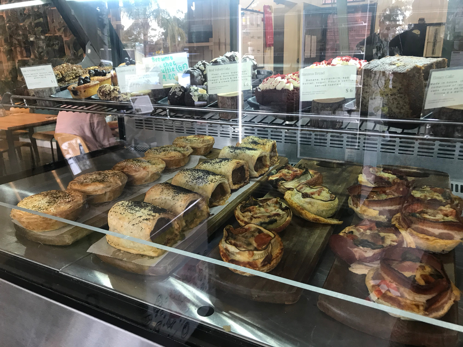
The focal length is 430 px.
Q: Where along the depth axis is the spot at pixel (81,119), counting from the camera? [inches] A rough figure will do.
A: Approx. 40 inches.
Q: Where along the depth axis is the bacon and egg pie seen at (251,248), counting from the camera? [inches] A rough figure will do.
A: Approx. 24 inches.
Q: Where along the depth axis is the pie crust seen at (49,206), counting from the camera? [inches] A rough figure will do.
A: Approx. 29 inches.
